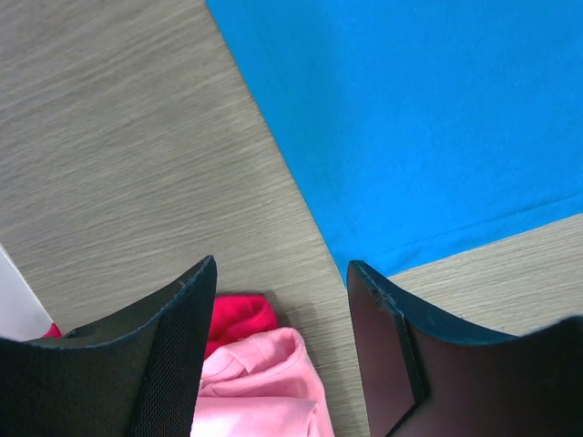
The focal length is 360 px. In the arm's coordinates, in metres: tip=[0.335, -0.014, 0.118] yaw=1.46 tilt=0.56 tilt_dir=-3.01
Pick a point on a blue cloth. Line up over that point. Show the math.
Blue cloth: at (424, 118)
Going straight down, the gripper lands at: (308, 197)
Gap right in the image ~ 0.071 m
Gap up in the image ~ 0.054 m
Image right, in the arm's axes = (cos(yaw), sin(yaw)) = (cos(1.46), sin(1.46)) = (0.111, 0.994)
Image up, in the arm's axes = (-sin(yaw), cos(yaw)) = (-0.994, 0.111)
Move = gap right * image right + gap up * image up = 0.071 * (0.111, 0.994) + 0.054 * (-0.994, 0.111) = (-0.046, 0.077) m
New position = tip + move = (0.335, -0.014) + (-0.046, 0.077) = (0.289, 0.063) m
Distance to move = sqrt((-0.046)**2 + 0.077**2) = 0.090 m
Lined up already (within 0.02 m)? 0.090 >= 0.02, so no
